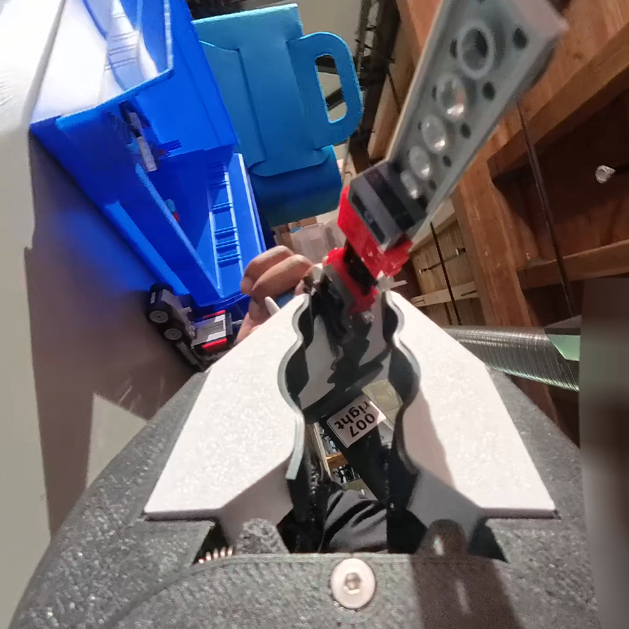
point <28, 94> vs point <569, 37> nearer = point <28, 94>
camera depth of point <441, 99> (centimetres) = 7.8
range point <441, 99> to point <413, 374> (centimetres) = 6.3
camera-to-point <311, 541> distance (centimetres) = 32.7
